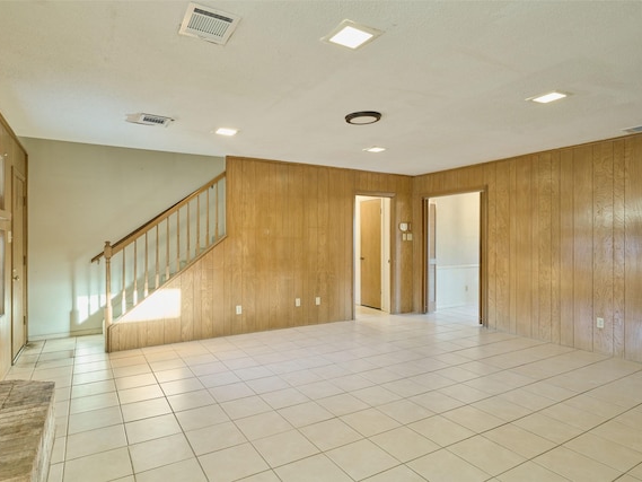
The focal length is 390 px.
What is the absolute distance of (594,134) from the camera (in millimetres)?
4316

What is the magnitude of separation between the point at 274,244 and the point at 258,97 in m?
2.89

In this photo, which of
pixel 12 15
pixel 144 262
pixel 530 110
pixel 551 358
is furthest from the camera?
pixel 144 262

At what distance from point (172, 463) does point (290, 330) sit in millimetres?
3457

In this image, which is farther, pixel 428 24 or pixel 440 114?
pixel 440 114

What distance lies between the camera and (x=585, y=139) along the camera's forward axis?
452 centimetres

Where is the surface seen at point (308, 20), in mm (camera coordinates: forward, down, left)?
(2038, -1144, 66)

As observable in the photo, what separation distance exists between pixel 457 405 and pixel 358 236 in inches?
195

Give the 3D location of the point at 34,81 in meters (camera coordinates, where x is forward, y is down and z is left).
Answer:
(2.79, -1.16, 2.09)

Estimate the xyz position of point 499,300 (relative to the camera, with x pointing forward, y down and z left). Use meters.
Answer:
(5.75, 0.86, -2.57)

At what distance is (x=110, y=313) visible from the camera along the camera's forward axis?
454 cm

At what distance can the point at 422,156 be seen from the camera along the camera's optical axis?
5.40 meters

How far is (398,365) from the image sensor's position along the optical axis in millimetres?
4163

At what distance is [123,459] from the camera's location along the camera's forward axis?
92.5 inches

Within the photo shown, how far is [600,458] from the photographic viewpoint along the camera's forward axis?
96.7 inches

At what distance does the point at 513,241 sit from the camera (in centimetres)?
555

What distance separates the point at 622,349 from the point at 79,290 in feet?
21.8

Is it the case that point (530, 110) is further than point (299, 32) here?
Yes

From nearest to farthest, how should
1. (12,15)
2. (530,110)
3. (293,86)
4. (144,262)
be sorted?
(12,15) < (293,86) < (530,110) < (144,262)

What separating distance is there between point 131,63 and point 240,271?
133 inches

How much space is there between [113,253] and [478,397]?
13.6 ft

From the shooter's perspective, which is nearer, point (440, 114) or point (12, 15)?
point (12, 15)

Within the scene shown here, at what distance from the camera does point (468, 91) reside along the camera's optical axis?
304 centimetres
